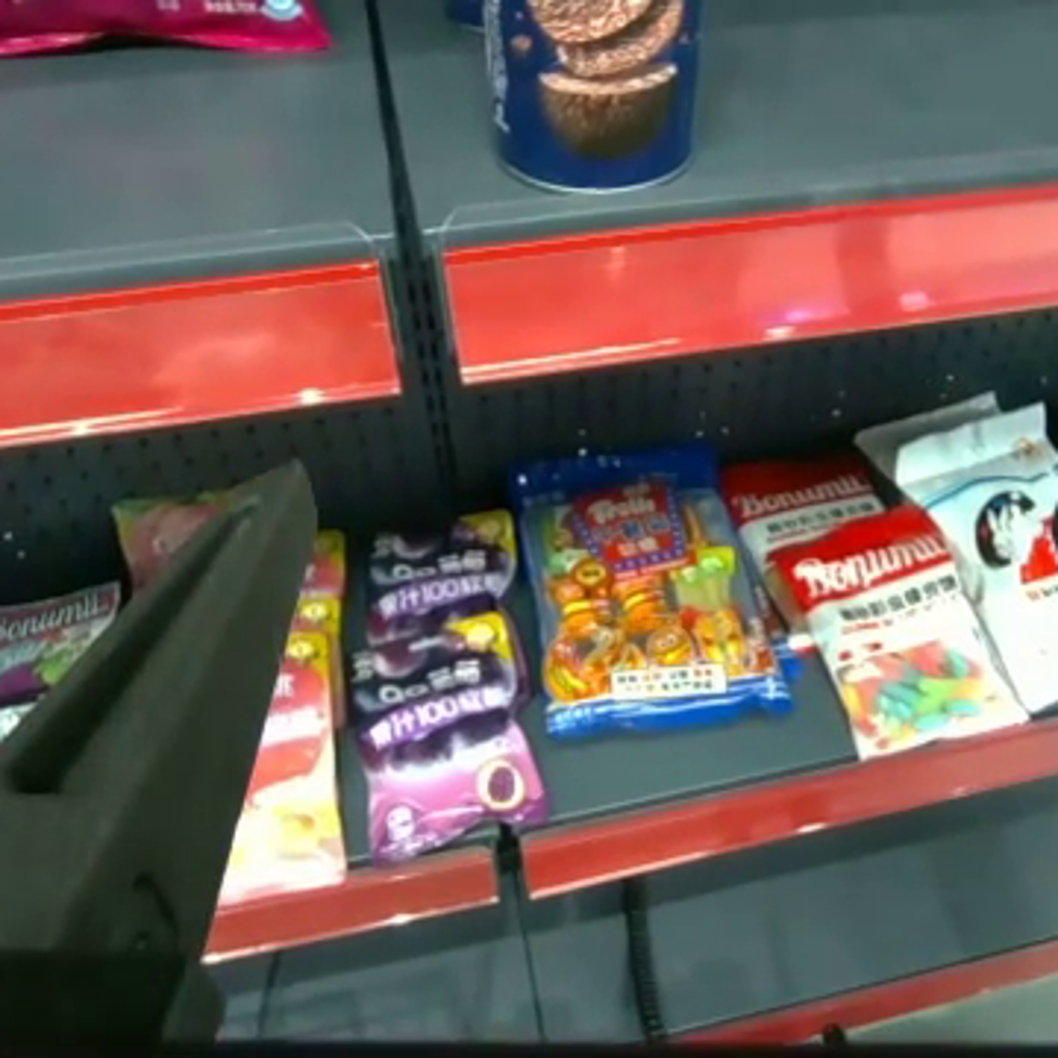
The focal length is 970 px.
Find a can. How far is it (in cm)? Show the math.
Position in the image: (592, 57)
Endpoints: (495, 95), (695, 95)
Span in the image = 695 − 495 = 200 px
Actual span ≈ 6.1 cm
Distance from the camera = focal length × actual span / span in the image = 970 × 6.1 / 200 = 29.6 cm
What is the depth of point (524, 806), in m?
0.61
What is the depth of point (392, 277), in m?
0.28
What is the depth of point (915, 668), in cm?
66.8
